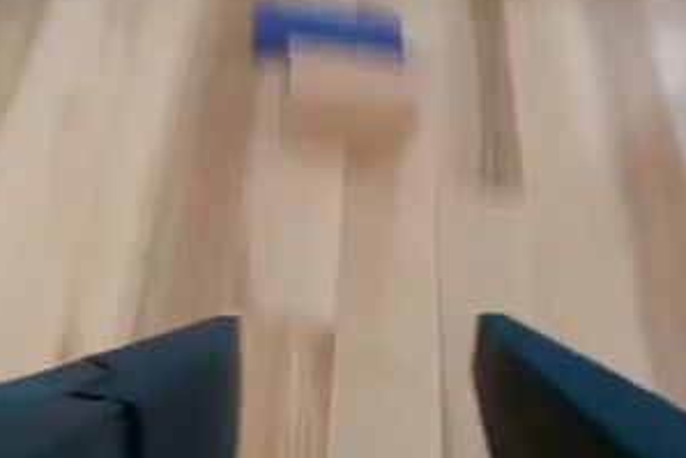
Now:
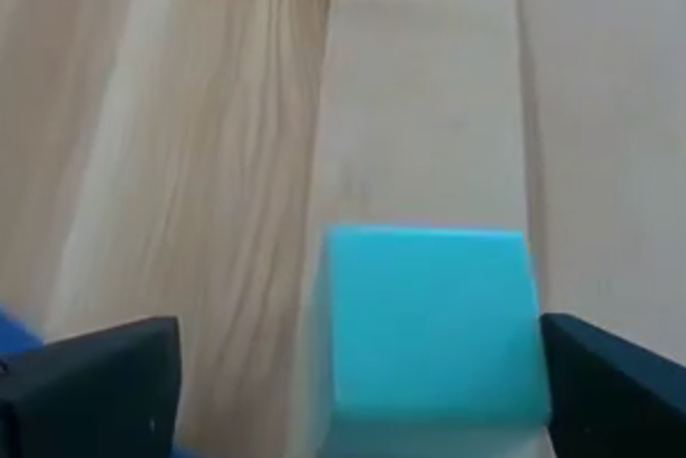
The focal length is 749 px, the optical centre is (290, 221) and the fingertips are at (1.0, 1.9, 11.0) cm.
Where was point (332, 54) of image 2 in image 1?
[335, 397]
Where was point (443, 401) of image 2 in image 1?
out of view
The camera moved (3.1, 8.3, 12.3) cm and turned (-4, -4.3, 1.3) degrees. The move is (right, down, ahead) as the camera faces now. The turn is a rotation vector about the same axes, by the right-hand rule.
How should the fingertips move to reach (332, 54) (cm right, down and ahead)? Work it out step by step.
Match in image 1: (335, 397)
Lens distortion: small
Without the rotation = (335, 397) rotated by (4, 4.3, -1.3) degrees = (394, 342)
Disparity in y = 342 − 54 = 288 px
Pixels from centre = 342 − 221 = 121 px
Depth = (focal length × move down − pixels from centre × move ahead) / disparity = (749 × 8.3 − 121 × 12.3) / 288 = (6216.7 − 1488.3) / 288 = 4728.4 / 288 = 16.4 cm
Right of the camera = (x − centre x) × depth / focal length = (332 − 290) × 16.4 / 749 = 0.9 cm
Down from the camera = (y − centre y) × depth / focal length = (54 − 221) × 16.4 / 749 = -3.7 cm
From the fingertips = (right, down, depth) − fingertips = (0.9, -3.7, 16.4) − (1.0, 1.9, 11.0) = (-0.1, -5.6, 5.4) cm
Between the fingers? no
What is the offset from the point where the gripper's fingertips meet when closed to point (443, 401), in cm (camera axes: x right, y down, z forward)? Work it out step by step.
Match in image 1: out of view, so can't triangulate
Estimated depth ≈ 10.1 cm
Right of the camera = (x − centre x) × depth / focal length = (443 − 290) × 10.1 / 749 = 2.1 cm
Down from the camera = (y − centre y) × depth / focal length = (401 − 221) × 10.1 / 749 = 2.4 cm
From the fingertips = (right, down, depth) − fingertips = (2.1, 2.4, 10.1) − (1.0, 1.9, 11.0) = (1.1, 0.5, -0.9) cm
Between the fingers? yes
